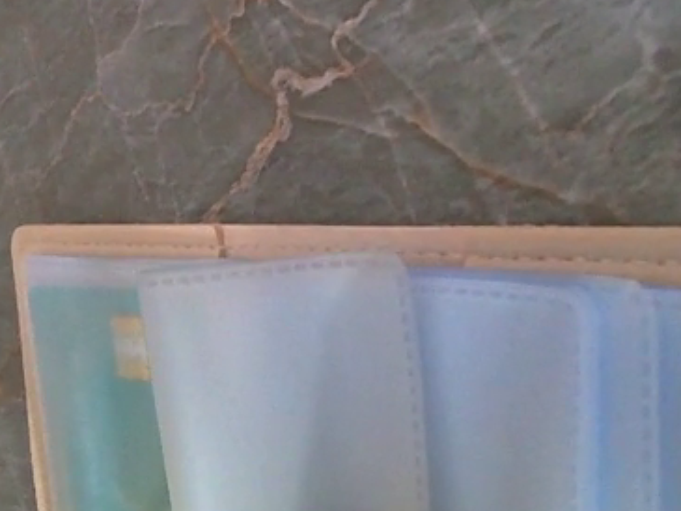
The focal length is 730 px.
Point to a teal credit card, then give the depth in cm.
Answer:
[94, 444], 13.1 cm

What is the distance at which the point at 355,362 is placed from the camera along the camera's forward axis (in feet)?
0.286

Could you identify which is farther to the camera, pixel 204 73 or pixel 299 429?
pixel 204 73

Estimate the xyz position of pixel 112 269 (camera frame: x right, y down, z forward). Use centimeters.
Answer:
(-3.8, 0.2, 12.0)

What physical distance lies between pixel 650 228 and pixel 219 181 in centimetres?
6.5

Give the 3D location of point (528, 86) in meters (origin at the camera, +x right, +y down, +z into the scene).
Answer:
(0.020, -0.018, 0.080)

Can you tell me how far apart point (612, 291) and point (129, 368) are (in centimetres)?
8.1

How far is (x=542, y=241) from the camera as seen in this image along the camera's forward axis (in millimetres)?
81

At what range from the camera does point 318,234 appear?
0.102 meters

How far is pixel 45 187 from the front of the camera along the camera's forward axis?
0.149 metres

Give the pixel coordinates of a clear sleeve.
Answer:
(280, 405)

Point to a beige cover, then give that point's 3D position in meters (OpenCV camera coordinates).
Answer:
[476,243], at (0.016, -0.001, 0.086)

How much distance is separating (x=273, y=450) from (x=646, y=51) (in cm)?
6.4

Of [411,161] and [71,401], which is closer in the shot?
[411,161]

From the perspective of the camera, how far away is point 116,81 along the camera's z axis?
0.423 feet

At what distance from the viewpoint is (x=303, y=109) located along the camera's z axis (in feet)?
0.333

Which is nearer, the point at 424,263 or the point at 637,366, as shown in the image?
the point at 637,366

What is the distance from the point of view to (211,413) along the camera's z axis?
0.326ft

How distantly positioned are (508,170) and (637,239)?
0.016 m

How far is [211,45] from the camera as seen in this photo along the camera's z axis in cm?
11.2
